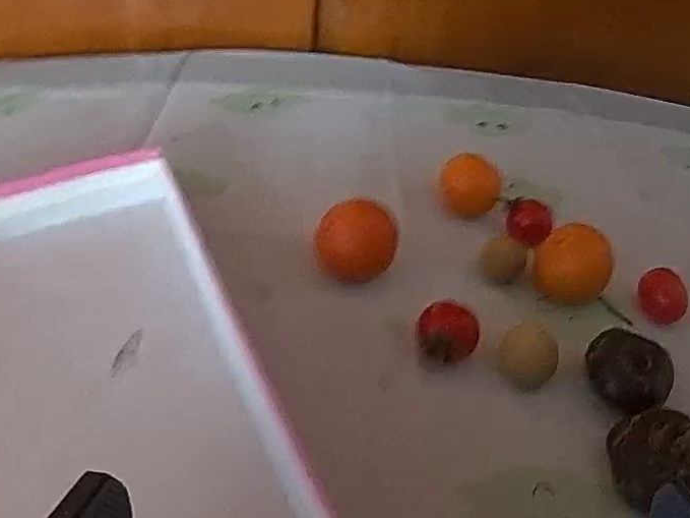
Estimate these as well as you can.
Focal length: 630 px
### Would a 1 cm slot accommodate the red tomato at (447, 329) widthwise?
no

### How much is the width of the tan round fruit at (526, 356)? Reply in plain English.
It measures about 2.8 cm.

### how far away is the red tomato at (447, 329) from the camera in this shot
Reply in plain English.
Close to 26.5 cm.

